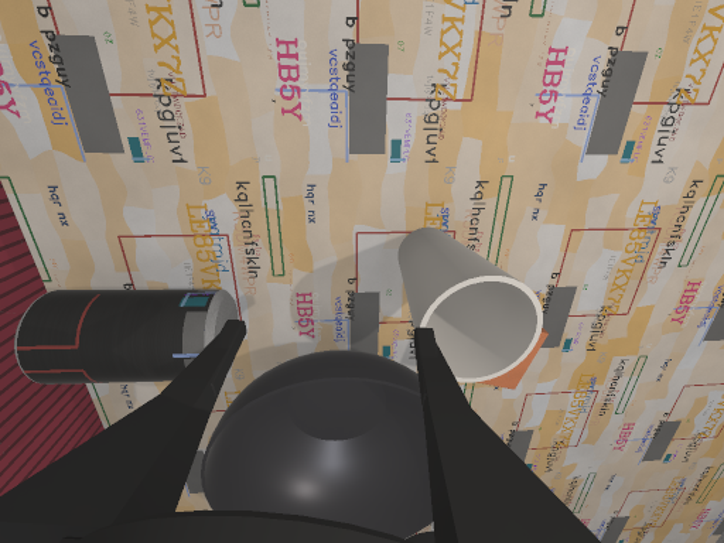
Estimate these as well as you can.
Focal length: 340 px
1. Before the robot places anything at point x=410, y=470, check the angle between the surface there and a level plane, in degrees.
55°
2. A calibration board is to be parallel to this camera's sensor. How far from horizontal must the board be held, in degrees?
24°
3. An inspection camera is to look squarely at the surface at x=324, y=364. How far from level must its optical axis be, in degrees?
8°
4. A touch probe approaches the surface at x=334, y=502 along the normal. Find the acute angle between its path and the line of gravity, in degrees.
59°
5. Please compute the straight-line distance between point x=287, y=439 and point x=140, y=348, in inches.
7.1 inches
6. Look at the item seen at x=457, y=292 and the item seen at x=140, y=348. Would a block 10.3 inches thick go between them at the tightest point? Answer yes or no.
no
